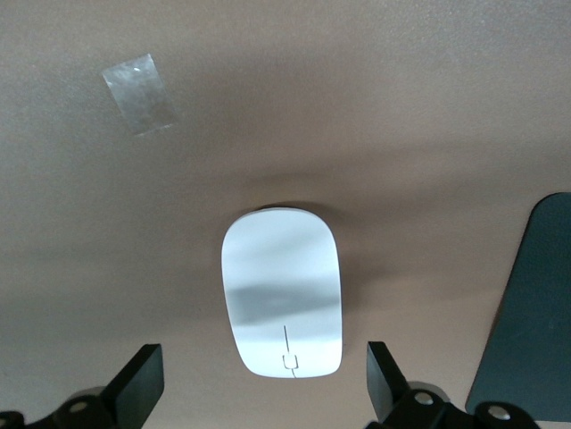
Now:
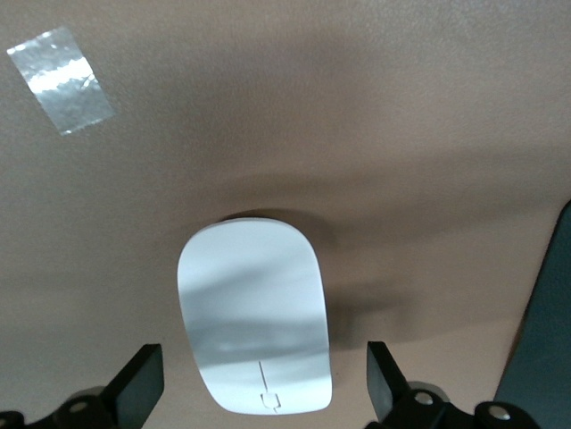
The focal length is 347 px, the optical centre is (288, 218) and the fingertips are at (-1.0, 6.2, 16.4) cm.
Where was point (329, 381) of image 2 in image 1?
[340, 346]
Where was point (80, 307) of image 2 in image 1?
[132, 279]
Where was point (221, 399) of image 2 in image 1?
[248, 361]
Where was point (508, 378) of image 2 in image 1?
[489, 352]
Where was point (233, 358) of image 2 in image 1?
[264, 320]
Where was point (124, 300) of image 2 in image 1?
[170, 275]
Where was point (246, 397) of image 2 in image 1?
[270, 357]
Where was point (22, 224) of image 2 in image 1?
[93, 208]
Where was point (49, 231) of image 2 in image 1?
[114, 215]
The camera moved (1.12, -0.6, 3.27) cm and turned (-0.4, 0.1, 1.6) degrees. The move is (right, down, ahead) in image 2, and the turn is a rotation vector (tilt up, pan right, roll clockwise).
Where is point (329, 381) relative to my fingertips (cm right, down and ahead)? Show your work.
Match in image 1: (340, 346)
Lens distortion: small
Corrected for the turn = (340, 346) rotated by (0.4, -0.1, -1.6) degrees = (343, 342)
Shift in y = 342 - 381 = -39 px
Pixels from centre = 342 - 218 = 124 px
Depth = (focal length × move down - pixels from centre × move ahead) / shift = (347 × (-0.6) - 124 × 3.27) / (-39) = (-208.2 - 405.48) / (-39) = -613.68 / (-39) = 15.7 cm
Right of the camera = (x - centre x) × depth / focal length = (329 - 288) × 15.7 / 347 = 1.9 cm
Down from the camera = (y - centre y) × depth / focal length = (381 - 218) × 15.7 / 347 = 7.4 cm
From the fingertips = (right, down, depth) - fingertips = (1.9, 7.4, 15.7) - (-1.0, 6.2, 16.4) = (2.9, 1.2, -0.7) cm
Between the fingers? maybe
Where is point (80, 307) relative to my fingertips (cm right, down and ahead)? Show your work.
Match in image 1: (132, 279)
Lens distortion: small
Corrected for the turn = (132, 279) rotated by (0.4, -0.1, -1.6) degrees = (133, 281)
Shift in x = 133 - 80 = 53 px
Pixels from centre = 133 - 288 = -155 px
Depth = (focal length × move right - pixels from centre × move ahead) / shift = (347 × 1.12 - (-155) × 3.27) / 53 = (388.64 - (-506.85)) / 53 = 895.49 / 53 = 16.9 cm
Right of the camera = (x - centre x) × depth / focal length = (80 - 288) × 16.9 / 347 = -10.1 cm
Down from the camera = (y - centre y) × depth / focal length = (307 - 218) × 16.9 / 347 = 4.3 cm
From the fingertips = (right, down, depth) - fingertips = (-10.1, 4.3, 16.9) - (-1.0, 6.2, 16.4) = (-9.1, -1.9, 0.5) cm
Between the fingers? no
